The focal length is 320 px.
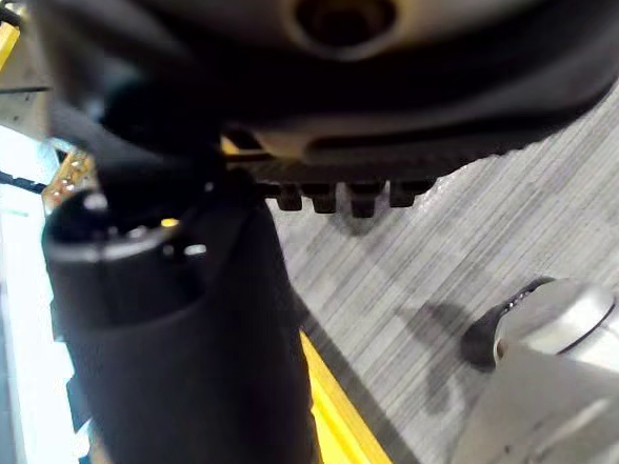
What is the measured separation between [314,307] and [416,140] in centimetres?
70.6

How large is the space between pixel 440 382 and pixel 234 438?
0.62 m

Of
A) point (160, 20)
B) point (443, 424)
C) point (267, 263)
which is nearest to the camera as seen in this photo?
point (160, 20)

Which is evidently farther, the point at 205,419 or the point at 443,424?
the point at 443,424

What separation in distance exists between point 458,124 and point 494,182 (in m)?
0.65

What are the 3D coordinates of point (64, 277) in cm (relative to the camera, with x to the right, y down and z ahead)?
(-3.3, 0.6, 4.3)

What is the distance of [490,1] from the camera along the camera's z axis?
0.04 meters

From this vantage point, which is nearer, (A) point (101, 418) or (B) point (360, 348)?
(A) point (101, 418)

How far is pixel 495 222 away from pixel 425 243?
0.427 ft

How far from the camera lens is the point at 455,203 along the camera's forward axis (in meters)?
0.63

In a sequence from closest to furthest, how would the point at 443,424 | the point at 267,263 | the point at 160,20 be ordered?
the point at 160,20, the point at 267,263, the point at 443,424

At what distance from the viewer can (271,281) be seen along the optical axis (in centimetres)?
6.5

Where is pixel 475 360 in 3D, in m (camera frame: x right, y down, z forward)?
(0.293, 0.227, 0.560)

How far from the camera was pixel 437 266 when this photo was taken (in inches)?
24.77

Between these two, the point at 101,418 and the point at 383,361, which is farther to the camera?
the point at 383,361

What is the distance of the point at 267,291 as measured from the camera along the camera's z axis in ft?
0.21

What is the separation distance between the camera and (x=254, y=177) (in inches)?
2.68

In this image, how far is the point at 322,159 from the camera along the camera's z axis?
0.06 meters

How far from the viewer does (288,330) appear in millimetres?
71

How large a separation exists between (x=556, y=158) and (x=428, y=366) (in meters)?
0.45

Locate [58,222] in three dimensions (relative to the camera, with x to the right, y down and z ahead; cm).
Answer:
(-3.5, -0.1, 4.5)

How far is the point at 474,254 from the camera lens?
601 millimetres
